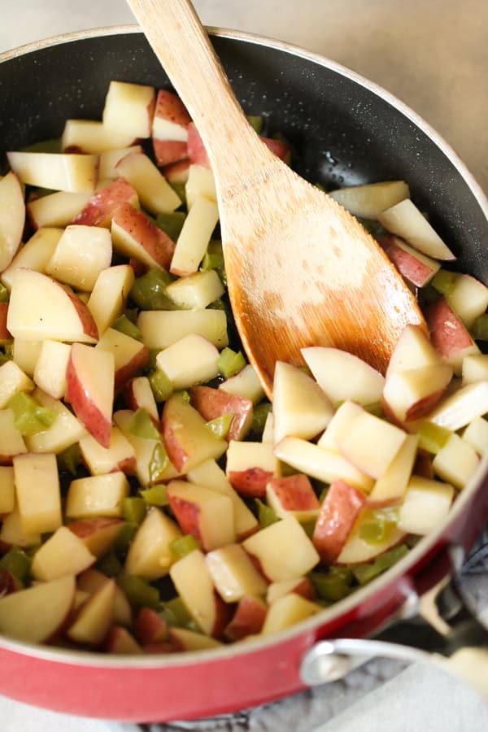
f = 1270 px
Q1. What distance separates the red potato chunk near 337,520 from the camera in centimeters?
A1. 38.2

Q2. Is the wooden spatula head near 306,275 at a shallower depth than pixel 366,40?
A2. yes

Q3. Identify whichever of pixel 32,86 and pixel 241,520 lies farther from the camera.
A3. pixel 32,86

